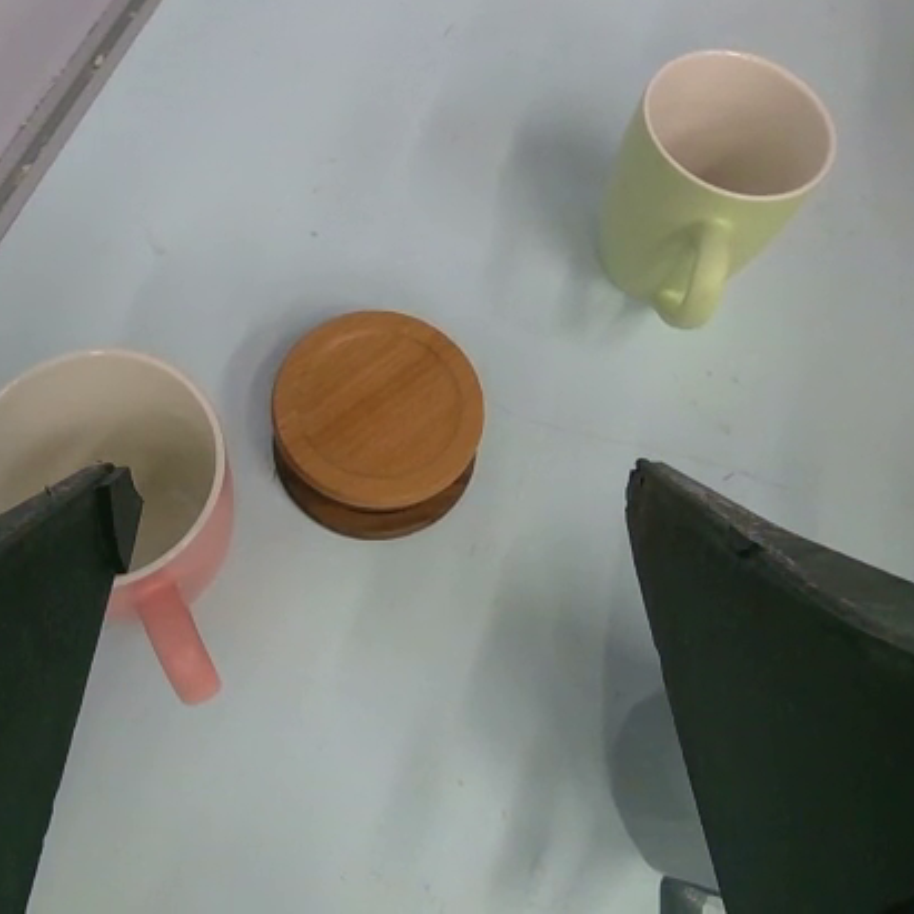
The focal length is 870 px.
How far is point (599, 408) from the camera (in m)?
0.408
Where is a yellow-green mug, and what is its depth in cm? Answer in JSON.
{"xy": [734, 159], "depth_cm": 40.4}
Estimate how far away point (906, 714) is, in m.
0.071
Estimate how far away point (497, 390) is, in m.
0.409
